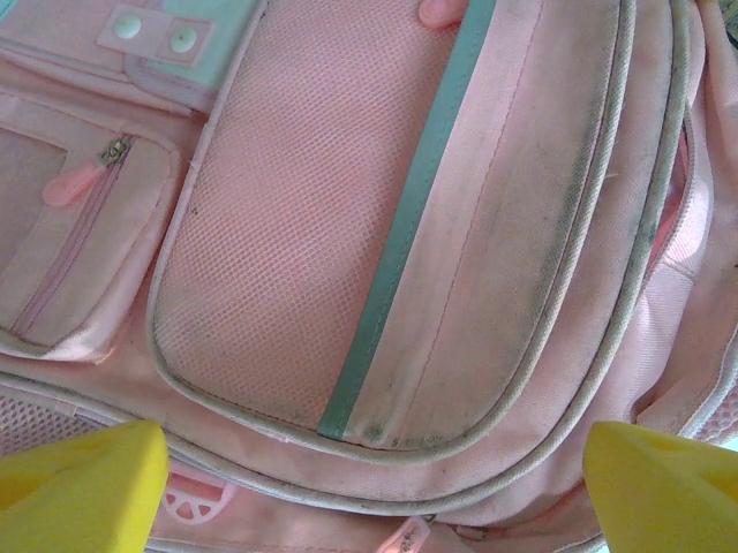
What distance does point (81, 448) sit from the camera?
0.255ft

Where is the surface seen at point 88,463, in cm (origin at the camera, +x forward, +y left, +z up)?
(7.3, 4.5, -3.0)

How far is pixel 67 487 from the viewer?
0.07 meters

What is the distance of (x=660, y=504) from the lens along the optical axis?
0.07 meters

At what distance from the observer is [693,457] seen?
0.07 m

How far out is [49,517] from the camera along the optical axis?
62 millimetres

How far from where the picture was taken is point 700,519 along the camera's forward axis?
6.4 centimetres

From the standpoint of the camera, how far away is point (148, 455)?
0.288 ft

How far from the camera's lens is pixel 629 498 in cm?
8.0

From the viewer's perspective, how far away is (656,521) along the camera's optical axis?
7.3 centimetres

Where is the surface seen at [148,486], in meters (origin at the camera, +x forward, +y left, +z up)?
(0.088, 0.042, -0.040)

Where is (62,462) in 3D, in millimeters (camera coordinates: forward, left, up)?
(73, 49, -30)
